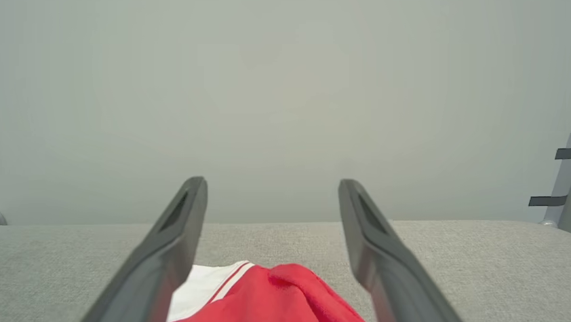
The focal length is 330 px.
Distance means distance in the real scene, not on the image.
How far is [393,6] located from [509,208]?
16.87 inches

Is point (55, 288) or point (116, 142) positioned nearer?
point (55, 288)

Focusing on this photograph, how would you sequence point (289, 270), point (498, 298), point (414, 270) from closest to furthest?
point (414, 270)
point (289, 270)
point (498, 298)

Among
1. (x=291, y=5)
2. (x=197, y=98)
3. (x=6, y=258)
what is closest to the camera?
(x=6, y=258)

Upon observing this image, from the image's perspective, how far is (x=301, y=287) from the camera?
226 millimetres

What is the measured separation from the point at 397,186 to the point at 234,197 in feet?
1.015

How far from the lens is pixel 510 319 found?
0.948ft

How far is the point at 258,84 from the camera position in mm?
570

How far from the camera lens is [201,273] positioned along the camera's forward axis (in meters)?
0.321

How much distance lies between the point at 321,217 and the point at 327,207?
26 mm

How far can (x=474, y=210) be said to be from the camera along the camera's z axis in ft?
2.111

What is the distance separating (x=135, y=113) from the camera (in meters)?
0.605

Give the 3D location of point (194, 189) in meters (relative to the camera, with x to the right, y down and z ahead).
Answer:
(-0.028, 0.009, 0.101)

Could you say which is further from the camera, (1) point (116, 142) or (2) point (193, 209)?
(1) point (116, 142)

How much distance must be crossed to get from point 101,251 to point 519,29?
66.1 centimetres

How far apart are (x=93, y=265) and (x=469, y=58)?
599 mm

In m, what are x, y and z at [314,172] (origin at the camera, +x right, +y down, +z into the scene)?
(0.053, 0.021, 0.629)

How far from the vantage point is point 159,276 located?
75 millimetres

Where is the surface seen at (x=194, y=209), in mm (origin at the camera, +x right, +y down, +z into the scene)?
(-27, 14, 96)

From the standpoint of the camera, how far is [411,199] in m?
0.641

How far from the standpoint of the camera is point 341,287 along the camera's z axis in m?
0.323

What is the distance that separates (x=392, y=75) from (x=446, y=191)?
0.243 m

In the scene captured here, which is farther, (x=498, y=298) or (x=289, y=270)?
(x=498, y=298)
